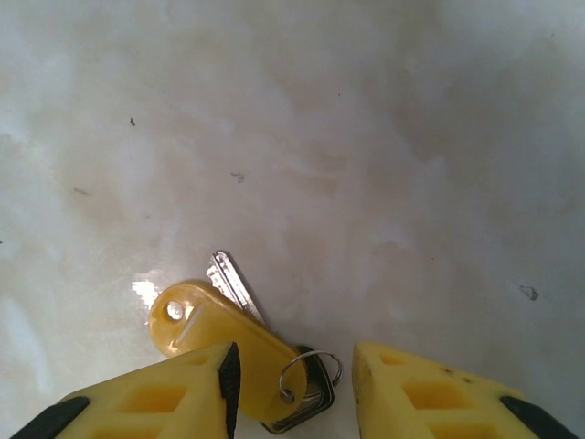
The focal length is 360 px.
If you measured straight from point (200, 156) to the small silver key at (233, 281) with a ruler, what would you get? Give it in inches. about 1.5 in
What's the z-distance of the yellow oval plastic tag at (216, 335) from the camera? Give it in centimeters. about 9.7 cm
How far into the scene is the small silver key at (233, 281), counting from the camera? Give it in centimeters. about 10.1 cm
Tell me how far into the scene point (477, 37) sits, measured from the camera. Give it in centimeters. about 10.4 cm
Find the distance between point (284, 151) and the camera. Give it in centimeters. about 10.3 cm
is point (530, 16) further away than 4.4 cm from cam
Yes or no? yes
